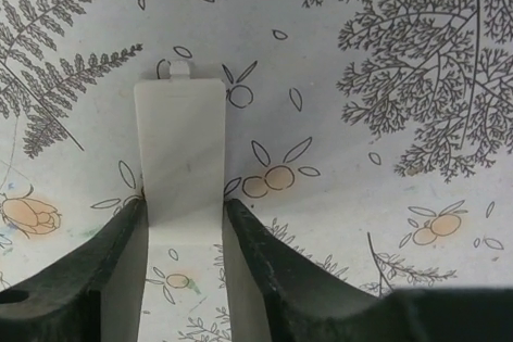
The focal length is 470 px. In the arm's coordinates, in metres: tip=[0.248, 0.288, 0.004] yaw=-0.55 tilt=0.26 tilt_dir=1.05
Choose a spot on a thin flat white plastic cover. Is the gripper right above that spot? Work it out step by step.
Thin flat white plastic cover: pixel (183, 139)
Going straight down, the gripper lands at: (184, 206)
Error right in the picture ≈ 0.000 m
Error up in the picture ≈ 0.026 m
Picture right, in the arm's axes = (cos(yaw), sin(yaw)) = (cos(-0.55), sin(-0.55)) = (0.853, -0.523)
Picture up, in the arm's axes = (-sin(yaw), cos(yaw)) = (0.523, 0.853)
Move = error right × picture right + error up × picture up = 0.000 × (0.853, -0.523) + 0.026 × (0.523, 0.853) = (0.014, 0.022) m
Target = tip + move = (0.248, 0.288) + (0.014, 0.022) = (0.262, 0.310) m
Distance to move = √(0.014² + 0.022²) = 0.026 m
Lined up (within 0.02 m)? 0.026 ≥ 0.02, so no
